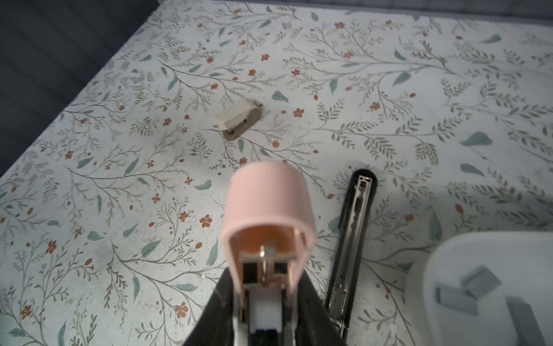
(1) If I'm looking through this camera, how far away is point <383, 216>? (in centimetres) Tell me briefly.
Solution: Looking through the camera, point <383, 216> is about 21.9 cm away.
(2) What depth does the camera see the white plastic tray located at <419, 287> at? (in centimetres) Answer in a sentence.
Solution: From where the picture was taken, the white plastic tray located at <419, 287> is about 14.4 cm away.
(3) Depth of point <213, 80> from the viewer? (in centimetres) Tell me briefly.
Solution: From the lens, point <213, 80> is about 36.9 cm away.
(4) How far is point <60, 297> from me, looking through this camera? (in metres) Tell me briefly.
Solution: In camera coordinates, point <60, 297> has a depth of 0.262 m.
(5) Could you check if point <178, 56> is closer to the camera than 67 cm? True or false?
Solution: true
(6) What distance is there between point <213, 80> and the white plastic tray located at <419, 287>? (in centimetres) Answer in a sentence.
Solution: The distance separating point <213, 80> and the white plastic tray located at <419, 287> is roughly 39.3 cm.
